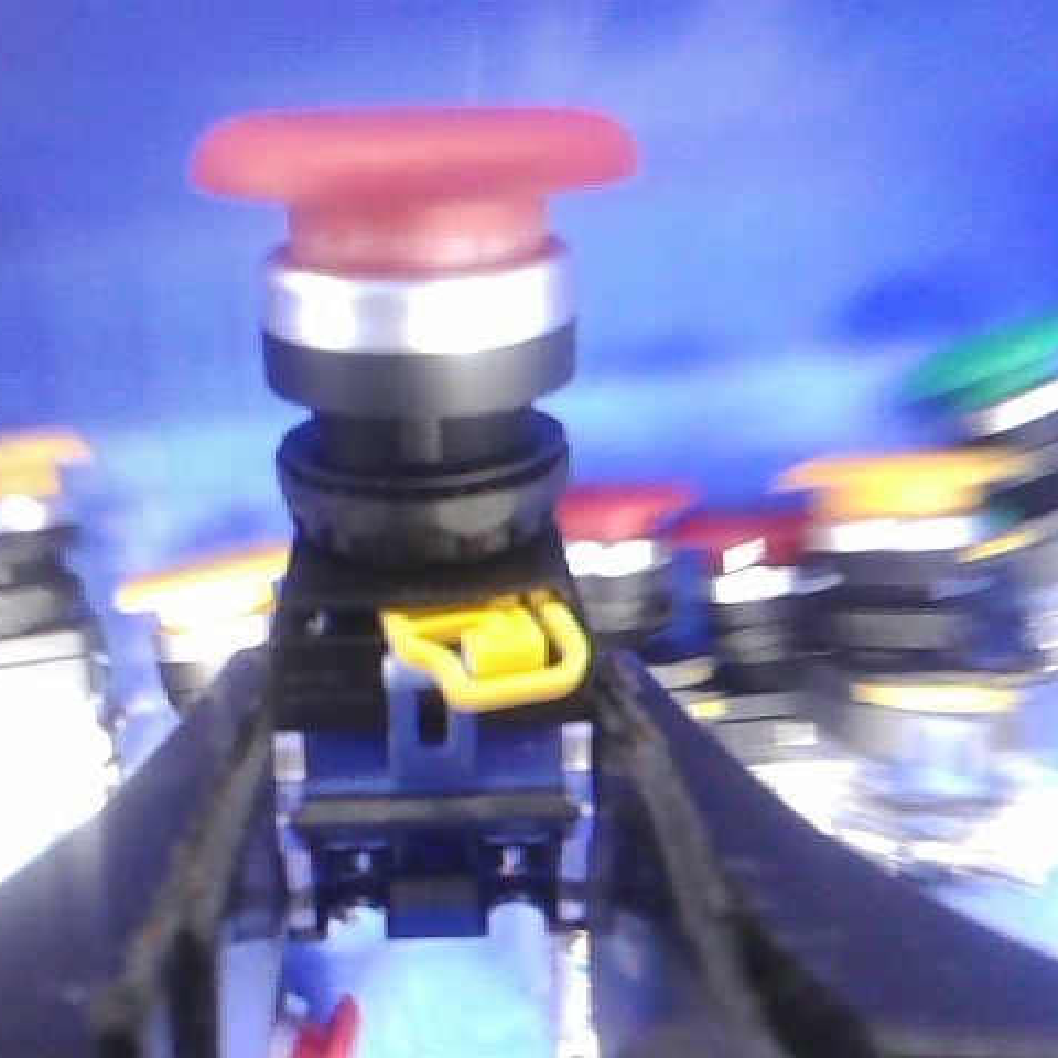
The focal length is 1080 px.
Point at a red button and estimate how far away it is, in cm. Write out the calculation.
Location: (389, 188)
Endpoints: (413, 108), (415, 271)
Span in pixels = sqrt((415 - 413)^2 + (271 - 108)^2) = 163 px
Real span: about 1.5 cm
Depth = focal length * real span / span in pixels = 1080 * 1.5 / 163 = 9.9 cm
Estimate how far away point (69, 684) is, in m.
0.224
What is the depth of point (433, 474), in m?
0.113
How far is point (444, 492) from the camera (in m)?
0.112
